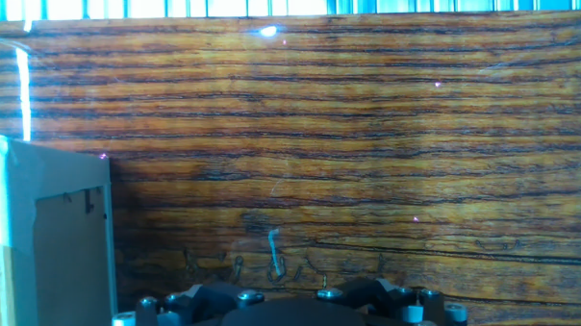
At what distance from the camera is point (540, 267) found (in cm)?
42.2

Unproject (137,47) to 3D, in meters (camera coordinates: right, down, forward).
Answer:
(-0.148, -0.112, 0.425)

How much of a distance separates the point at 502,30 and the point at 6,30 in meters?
0.482

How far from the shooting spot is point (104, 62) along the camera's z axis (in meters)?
0.424

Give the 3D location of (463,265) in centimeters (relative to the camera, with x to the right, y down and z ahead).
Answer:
(16.8, 10.0, 42.2)

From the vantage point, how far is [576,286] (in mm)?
422

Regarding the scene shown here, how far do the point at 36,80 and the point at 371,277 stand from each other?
1.232 ft

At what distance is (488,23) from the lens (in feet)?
1.395

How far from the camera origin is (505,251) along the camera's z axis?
42.3 centimetres

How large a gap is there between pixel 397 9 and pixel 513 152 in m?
0.180

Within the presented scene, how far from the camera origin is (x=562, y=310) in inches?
16.57

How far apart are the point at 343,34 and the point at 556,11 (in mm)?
211

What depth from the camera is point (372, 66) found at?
0.425 m

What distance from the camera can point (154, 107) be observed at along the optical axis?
42.4 centimetres

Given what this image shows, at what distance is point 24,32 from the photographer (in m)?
0.424

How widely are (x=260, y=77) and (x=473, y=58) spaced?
0.690 feet

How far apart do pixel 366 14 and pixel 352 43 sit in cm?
3.2

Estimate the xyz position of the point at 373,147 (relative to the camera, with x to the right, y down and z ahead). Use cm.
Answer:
(8.2, -1.5, 42.4)
